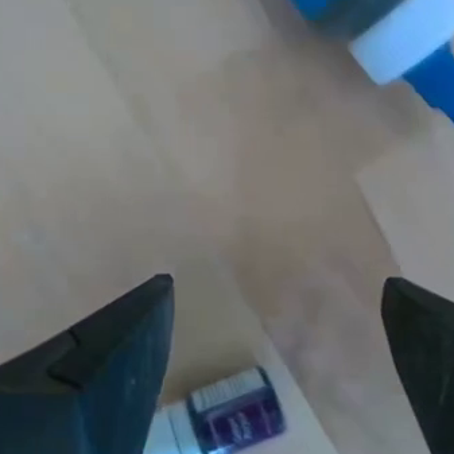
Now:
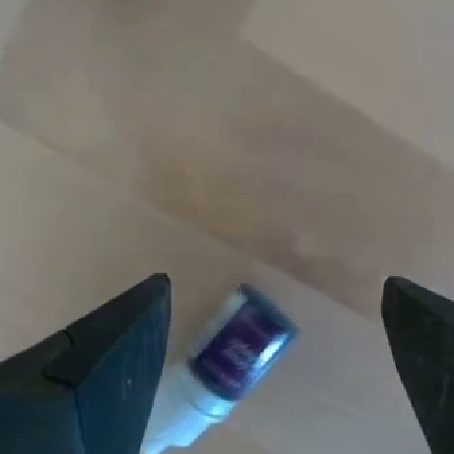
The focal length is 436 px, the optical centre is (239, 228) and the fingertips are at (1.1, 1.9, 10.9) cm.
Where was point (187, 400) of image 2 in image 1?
[176, 445]
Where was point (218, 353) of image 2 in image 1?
[222, 416]
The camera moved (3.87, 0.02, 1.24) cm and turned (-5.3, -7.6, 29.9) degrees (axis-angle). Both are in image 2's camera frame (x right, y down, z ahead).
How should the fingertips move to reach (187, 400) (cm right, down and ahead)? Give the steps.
In image 1: (176, 445)
Lens distortion: small
With the camera's turn undone = (176, 445) rotated by (5.3, 7.6, -29.9) degrees = (335, 387)
Parallax in x = 335 - 187 = 148 px
Pixels from centre = 335 - 239 = 96 px
Depth = (focal length × move right - pixels from centre × move ahead) / parallax = (436 × 3.87 - 96 × 1.24) / 148 = (1687.32 - 119.04) / 148 = 1568.28 / 148 = 10.6 cm
Right of the camera = (x - centre x) × depth / focal length = (187 - 239) × 10.6 / 436 = -1.3 cm
Down from the camera = (y - centre y) × depth / focal length = (400 - 228) × 10.6 / 436 = 4.2 cm
Offset = (right, down, depth) - fingertips = (-1.3, 4.2, 10.6) - (1.1, 1.9, 10.9) = (-2.4, 2.3, -0.3) cm
Between the fingers? no
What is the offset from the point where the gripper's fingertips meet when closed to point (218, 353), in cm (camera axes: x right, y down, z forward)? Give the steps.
In image 1: (222, 416)
Lens distortion: small
With the camera's turn undone = (222, 416) rotated by (5.3, 7.6, -29.9) degrees = (362, 344)
Parallax in x = 362 - 218 = 144 px
Pixels from centre = 362 - 239 = 123 px
Depth = (focal length × move right - pixels from centre × move ahead) / parallax = (436 × 3.87 - 123 × 1.24) / 144 = (1687.32 - 152.52) / 144 = 1534.8 / 144 = 10.7 cm
Right of the camera = (x - centre x) × depth / focal length = (218 - 239) × 10.7 / 436 = -0.5 cm
Down from the camera = (y - centre y) × depth / focal length = (353 - 228) × 10.7 / 436 = 3.1 cm
Offset = (right, down, depth) - fingertips = (-0.5, 3.1, 10.7) - (1.1, 1.9, 10.9) = (-1.6, 1.2, -0.2) cm
Between the fingers? maybe
